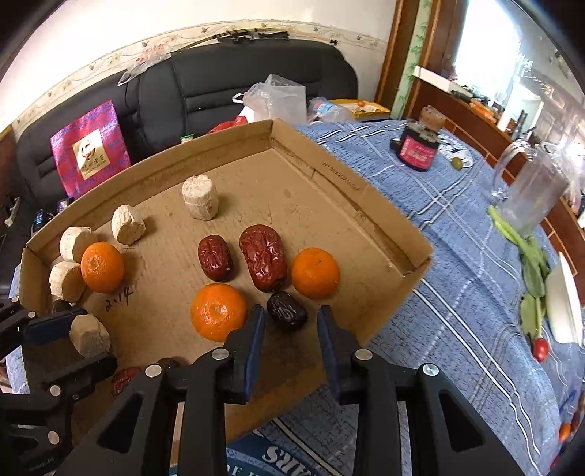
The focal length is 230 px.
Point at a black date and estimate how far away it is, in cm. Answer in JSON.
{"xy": [286, 311], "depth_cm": 12.7}
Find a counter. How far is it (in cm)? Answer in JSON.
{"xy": [456, 256], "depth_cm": 16.3}
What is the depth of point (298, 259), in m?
0.137
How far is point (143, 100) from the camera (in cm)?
59.0
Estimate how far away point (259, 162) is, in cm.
21.9
